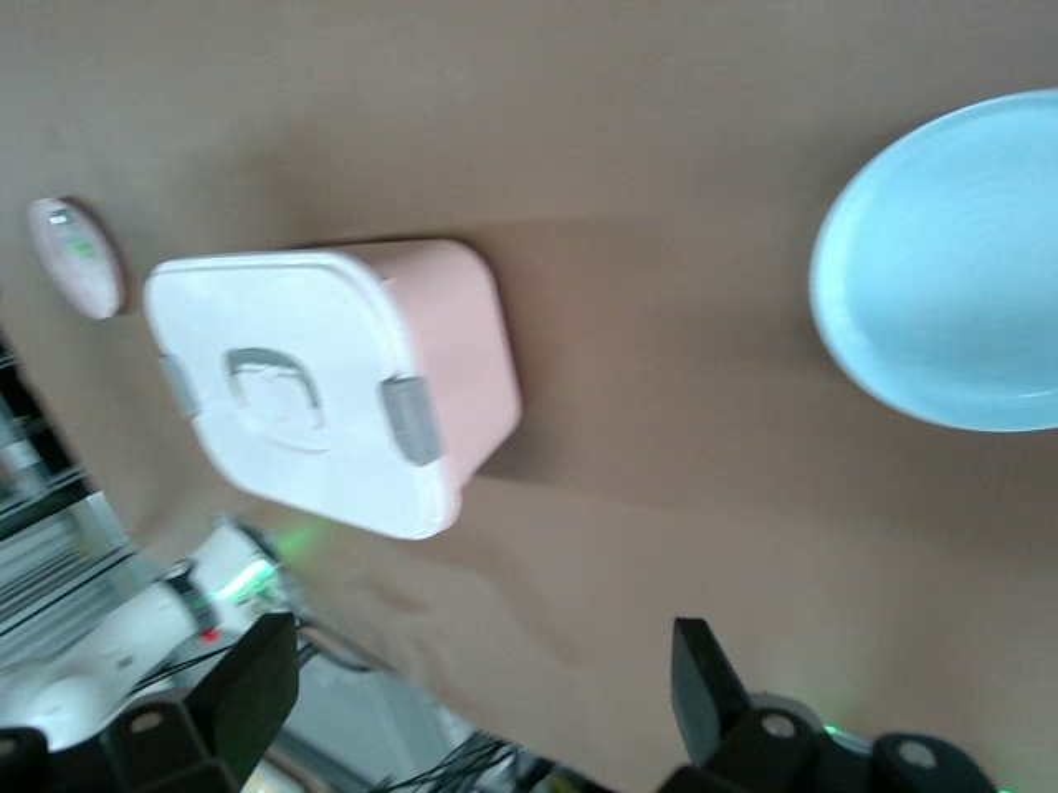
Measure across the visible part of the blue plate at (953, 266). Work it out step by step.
Real span ~ 17.4 cm
Edges: (933, 121), (933, 423)
Apparent span = 423 - 121 = 302 px
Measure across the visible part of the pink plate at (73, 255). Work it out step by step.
Real span ~ 18.8 cm
Edges: (41, 201), (117, 313)
Apparent span = sqrt((117 - 41)**2 + (313 - 201)**2) = 135 px
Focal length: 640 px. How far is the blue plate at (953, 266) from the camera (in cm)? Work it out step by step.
Depth = focal length * real span / apparent span = 640 * 17.4 / 302 = 36.9 cm
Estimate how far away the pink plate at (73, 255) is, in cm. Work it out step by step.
Depth = focal length * real span / apparent span = 640 * 18.8 / 135 = 89.1 cm
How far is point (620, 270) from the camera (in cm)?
48.0
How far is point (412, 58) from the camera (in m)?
0.495
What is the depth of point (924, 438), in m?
0.414
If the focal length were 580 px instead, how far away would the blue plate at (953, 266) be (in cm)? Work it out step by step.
Depth = focal length * real span / apparent span = 580 * 17.4 / 302 = 33.4 cm
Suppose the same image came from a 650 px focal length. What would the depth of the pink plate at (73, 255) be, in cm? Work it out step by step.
Depth = focal length * real span / apparent span = 650 * 18.8 / 135 = 90.5 cm
